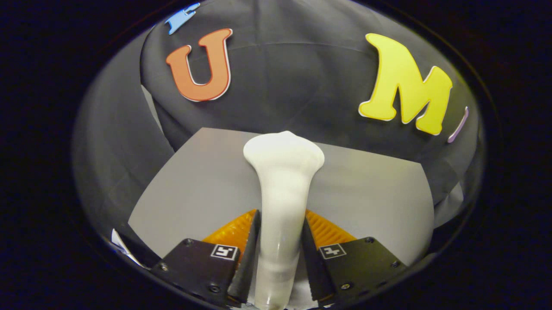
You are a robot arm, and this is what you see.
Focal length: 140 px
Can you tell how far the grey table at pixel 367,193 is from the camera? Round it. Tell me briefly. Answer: About 14 centimeters from the camera.
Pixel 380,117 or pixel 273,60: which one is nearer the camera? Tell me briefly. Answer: The closer one is pixel 273,60.
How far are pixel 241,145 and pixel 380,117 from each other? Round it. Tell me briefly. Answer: approx 36 centimeters
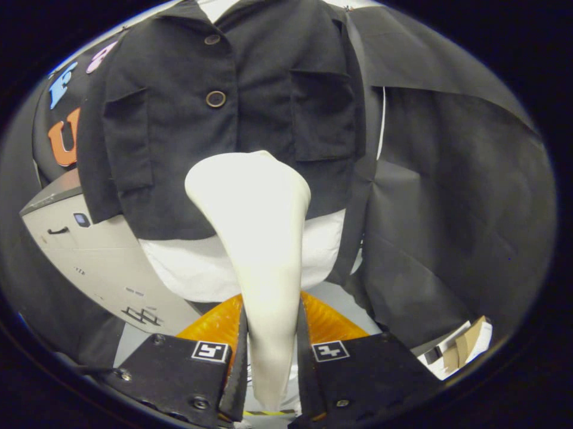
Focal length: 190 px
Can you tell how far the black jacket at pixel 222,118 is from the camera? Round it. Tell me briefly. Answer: About 19 centimeters from the camera.
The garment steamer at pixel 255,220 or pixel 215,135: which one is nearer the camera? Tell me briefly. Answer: The closer one is the garment steamer at pixel 255,220.
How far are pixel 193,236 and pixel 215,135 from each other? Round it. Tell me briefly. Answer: approx 15 centimeters
